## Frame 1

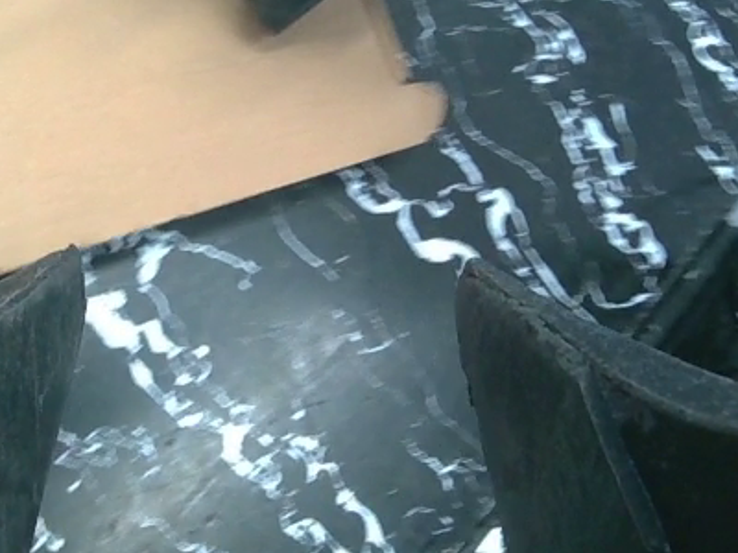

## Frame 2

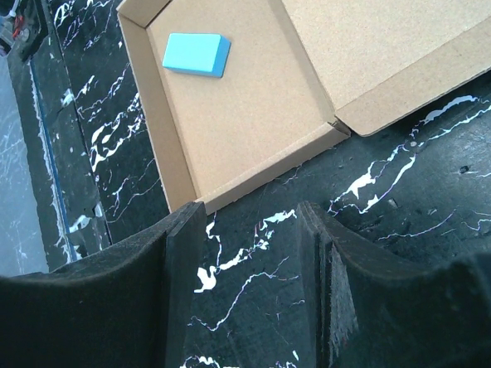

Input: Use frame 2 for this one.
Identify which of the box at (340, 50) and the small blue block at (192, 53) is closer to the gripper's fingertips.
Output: box
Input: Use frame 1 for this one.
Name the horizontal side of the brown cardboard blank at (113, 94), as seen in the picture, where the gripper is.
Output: right
